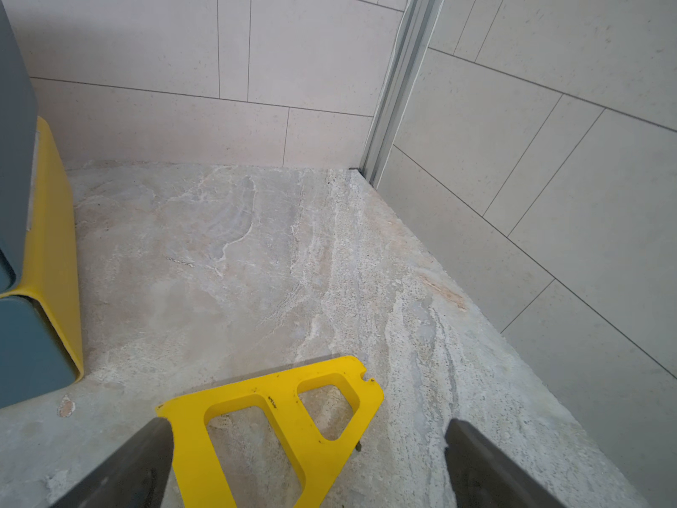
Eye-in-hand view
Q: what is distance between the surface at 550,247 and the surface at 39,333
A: Roughly 39 cm
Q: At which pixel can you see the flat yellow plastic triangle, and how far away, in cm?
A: 283,394, 17 cm
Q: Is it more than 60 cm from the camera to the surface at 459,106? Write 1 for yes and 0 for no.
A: 0
